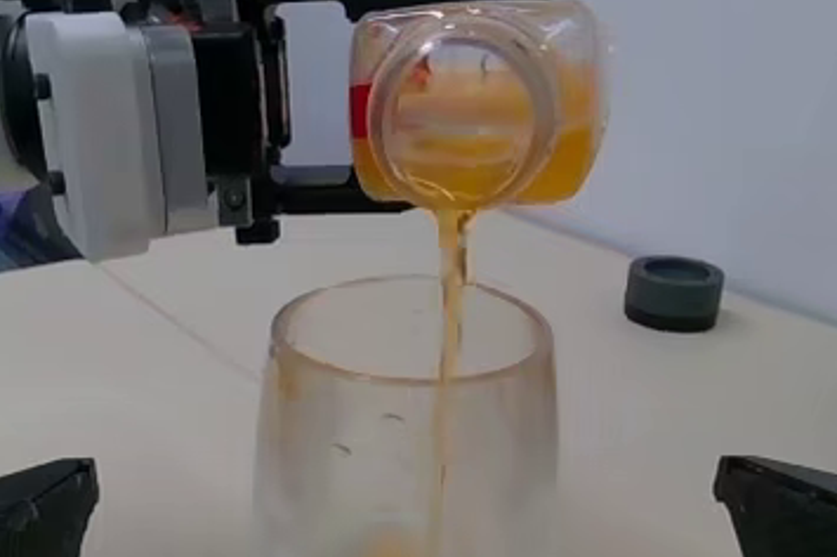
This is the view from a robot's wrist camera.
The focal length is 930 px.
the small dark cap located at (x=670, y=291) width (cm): 6
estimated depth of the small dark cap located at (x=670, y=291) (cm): 58
